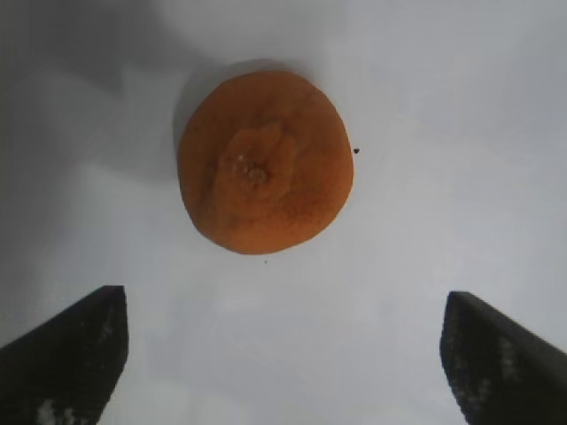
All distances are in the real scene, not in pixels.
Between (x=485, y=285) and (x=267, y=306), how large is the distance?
9.0 centimetres

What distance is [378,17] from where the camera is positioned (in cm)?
17.1

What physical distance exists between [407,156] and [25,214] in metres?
0.163

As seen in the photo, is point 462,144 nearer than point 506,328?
No

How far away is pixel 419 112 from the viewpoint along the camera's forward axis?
17.6cm

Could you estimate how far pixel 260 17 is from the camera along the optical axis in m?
0.174

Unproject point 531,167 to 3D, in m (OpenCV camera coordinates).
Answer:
(0.093, -0.013, 0.175)

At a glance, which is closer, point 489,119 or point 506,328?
point 506,328

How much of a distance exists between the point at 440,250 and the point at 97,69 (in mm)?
156

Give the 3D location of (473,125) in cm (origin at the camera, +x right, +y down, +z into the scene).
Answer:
(7.1, -3.0, 17.5)

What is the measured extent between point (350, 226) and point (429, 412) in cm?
8.8

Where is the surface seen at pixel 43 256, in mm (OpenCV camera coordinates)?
(-106, 23, 201)

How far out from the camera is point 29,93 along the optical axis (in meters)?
0.188

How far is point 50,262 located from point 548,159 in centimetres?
20.9

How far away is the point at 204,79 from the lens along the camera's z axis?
0.181 meters

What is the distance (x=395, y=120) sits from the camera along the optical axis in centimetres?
17.7

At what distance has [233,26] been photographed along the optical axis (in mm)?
176

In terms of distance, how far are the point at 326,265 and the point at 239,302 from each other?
0.135 feet

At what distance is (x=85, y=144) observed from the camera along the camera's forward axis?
19.0 centimetres

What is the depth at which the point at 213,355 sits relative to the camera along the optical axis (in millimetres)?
201
